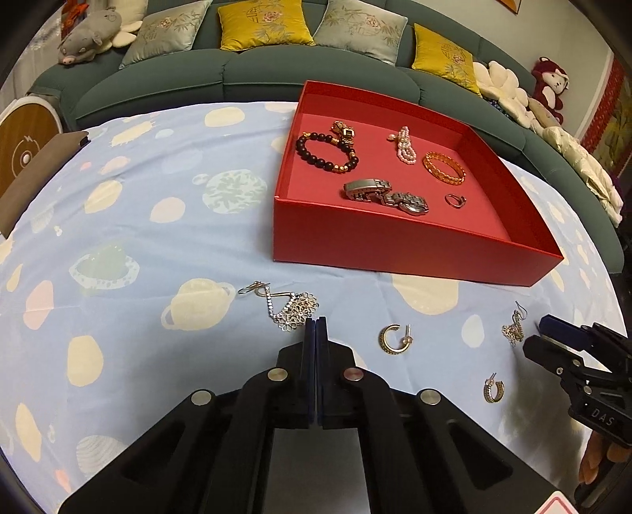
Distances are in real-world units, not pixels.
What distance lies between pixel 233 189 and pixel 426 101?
0.894 metres

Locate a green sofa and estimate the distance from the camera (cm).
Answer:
(252, 75), 59.1 cm

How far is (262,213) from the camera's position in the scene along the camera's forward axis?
0.167 m

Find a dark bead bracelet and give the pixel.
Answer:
[325, 152]

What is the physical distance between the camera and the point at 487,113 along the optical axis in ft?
2.414

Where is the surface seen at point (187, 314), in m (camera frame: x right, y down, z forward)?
(-0.071, 0.027, 0.118)

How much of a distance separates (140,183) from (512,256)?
1.003ft

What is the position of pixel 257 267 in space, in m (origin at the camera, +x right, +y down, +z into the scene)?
(-0.035, 0.001, 0.142)

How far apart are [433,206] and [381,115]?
0.518 feet

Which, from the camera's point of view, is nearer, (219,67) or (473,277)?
(473,277)

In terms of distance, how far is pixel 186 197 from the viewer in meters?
0.166

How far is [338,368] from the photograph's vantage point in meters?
0.086

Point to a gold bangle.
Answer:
(444,168)

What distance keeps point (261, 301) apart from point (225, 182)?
4.26 inches

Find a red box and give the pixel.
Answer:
(395,245)

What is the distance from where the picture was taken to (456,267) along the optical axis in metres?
0.146

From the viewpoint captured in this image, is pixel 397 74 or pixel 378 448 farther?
pixel 397 74

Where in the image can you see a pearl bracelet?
(405, 146)

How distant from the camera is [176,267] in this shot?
13.2cm

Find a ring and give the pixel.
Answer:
[454, 200]

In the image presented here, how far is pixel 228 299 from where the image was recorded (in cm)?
12.8

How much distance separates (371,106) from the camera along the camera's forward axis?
0.261 metres

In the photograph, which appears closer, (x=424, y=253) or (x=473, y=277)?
(x=424, y=253)
